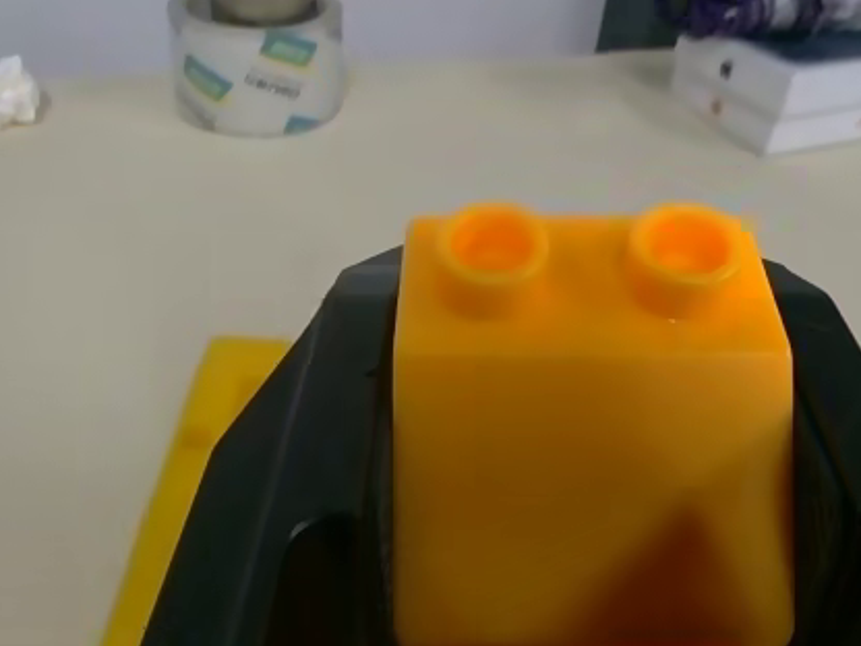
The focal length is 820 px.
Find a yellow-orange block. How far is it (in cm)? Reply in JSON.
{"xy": [592, 369], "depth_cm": 6.5}
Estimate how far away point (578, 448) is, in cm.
6.6
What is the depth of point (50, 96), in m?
0.448
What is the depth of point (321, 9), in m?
0.439
